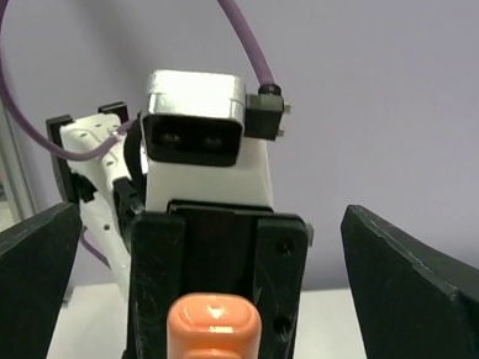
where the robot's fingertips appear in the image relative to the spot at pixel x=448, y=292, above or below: above
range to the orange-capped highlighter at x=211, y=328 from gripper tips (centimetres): 3.9
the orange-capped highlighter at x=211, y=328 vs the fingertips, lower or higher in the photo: lower
